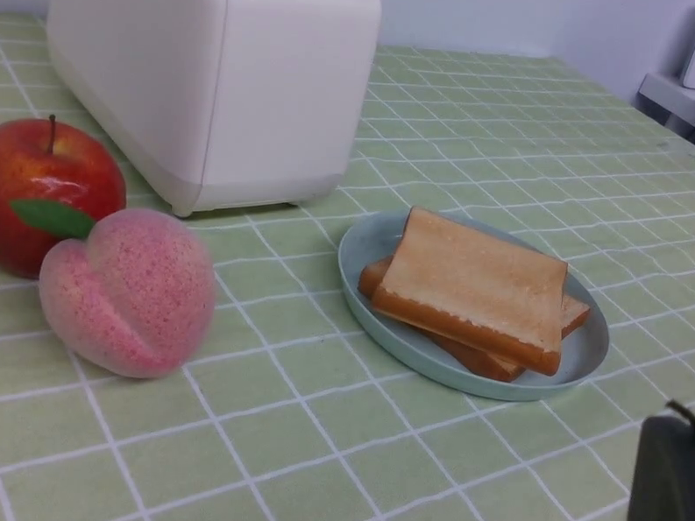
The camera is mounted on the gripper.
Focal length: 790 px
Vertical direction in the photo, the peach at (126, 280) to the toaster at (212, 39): up.
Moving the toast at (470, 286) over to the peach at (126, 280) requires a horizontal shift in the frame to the left.
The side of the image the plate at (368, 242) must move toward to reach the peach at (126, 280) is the left.
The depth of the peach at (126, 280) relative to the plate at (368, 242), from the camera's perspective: closer.
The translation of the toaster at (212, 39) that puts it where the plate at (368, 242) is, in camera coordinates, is 8 cm right, 11 cm down and 11 cm forward.
